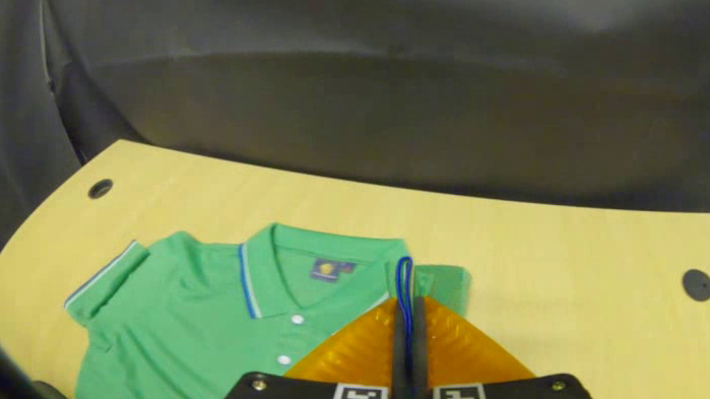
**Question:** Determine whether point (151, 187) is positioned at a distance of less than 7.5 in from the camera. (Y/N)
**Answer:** N

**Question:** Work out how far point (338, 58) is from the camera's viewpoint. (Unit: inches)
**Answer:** Point (338, 58) sits about 12 in away.

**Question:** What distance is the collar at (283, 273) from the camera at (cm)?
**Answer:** Maybe 30 cm.

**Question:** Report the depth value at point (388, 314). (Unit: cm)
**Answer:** Roughly 13 cm.

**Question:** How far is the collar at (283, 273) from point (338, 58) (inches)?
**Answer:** It comes to 10 in.

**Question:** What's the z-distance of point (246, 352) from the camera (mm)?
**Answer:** It's roughly 229 mm from the lens.

